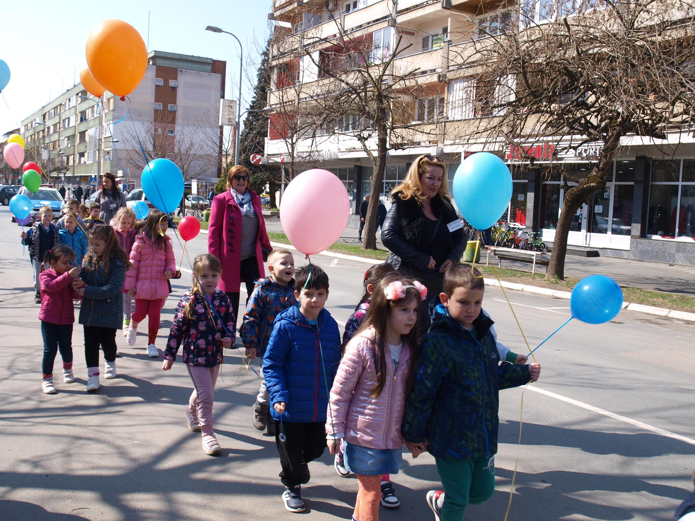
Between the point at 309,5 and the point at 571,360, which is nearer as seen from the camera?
the point at 571,360

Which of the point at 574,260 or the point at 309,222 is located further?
the point at 574,260

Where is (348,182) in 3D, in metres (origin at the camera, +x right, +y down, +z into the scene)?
(0.07, -4.78, 35.03)

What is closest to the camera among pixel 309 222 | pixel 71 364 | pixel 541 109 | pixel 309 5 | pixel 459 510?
pixel 459 510

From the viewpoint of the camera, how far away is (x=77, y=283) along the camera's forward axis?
5008mm

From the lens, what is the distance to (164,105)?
6900cm

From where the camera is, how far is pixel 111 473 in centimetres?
362

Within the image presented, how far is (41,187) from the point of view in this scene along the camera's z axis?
27.5 metres

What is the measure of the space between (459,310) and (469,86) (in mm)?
11426

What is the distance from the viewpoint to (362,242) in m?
24.0

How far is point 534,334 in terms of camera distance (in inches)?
324

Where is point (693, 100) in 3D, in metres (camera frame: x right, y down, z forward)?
(6.33, -2.93, 10.52)

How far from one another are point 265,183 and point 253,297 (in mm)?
45905

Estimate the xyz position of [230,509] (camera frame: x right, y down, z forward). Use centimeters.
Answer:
(-66, 141, 325)

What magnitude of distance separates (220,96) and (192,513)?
250ft

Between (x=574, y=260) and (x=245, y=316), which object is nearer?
(x=245, y=316)

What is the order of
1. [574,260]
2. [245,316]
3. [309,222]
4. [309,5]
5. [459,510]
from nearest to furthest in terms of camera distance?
[459,510] < [309,222] < [245,316] < [574,260] < [309,5]

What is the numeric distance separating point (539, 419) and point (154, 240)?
174 inches

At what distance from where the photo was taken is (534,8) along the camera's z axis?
1297 cm

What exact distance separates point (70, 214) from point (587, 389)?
21.1 ft

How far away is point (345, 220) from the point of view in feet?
12.5

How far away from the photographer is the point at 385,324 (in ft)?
9.45

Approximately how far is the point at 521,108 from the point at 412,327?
1156 cm
